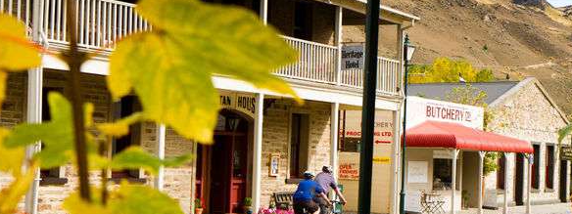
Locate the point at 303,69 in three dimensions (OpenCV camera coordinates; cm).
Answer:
(37, -79, 1595)

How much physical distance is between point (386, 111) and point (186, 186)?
7307 mm

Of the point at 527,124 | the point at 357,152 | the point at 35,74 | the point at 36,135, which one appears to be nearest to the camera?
the point at 36,135

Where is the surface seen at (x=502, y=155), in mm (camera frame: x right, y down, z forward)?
(7385, 1666, 25187)

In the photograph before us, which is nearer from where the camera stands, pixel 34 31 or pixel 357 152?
pixel 34 31

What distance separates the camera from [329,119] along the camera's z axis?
19465 millimetres

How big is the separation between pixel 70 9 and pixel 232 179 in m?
17.3

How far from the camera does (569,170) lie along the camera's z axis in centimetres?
3173

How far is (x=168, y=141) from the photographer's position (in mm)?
15189

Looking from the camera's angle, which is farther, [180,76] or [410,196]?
[410,196]

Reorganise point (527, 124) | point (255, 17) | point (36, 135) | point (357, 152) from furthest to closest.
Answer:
point (527, 124), point (357, 152), point (36, 135), point (255, 17)

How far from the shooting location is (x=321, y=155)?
62.9 feet

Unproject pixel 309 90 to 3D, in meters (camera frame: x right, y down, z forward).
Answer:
(0.51, -0.35, 15.92)

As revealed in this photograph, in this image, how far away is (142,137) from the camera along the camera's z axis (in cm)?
1454

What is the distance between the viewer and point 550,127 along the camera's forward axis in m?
29.4

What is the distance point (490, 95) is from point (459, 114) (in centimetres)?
407

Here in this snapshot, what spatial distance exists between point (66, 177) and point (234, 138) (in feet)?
16.0

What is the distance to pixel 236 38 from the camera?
0.43 meters

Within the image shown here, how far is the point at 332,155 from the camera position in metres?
16.7

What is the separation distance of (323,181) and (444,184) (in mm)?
10769

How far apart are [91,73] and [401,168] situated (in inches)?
460

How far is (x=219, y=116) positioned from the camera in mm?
17387

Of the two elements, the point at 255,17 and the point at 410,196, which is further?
the point at 410,196
